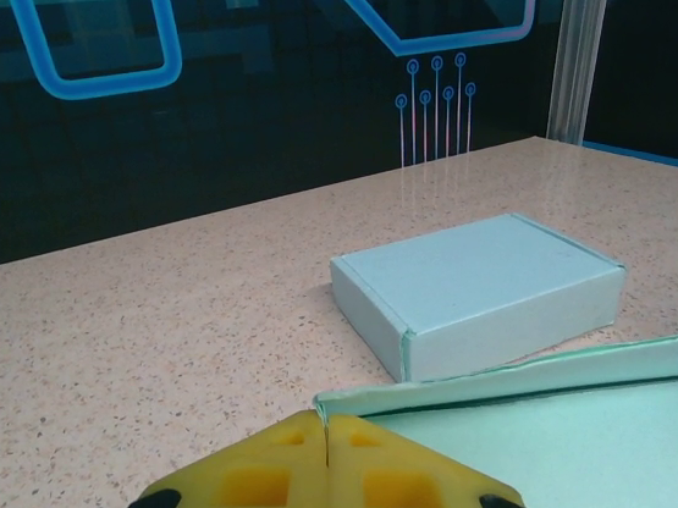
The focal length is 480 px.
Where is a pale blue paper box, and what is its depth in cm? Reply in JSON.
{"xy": [468, 298], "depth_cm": 27.0}
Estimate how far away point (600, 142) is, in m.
0.688
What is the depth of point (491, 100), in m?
0.659
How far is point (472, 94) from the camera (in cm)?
64.2
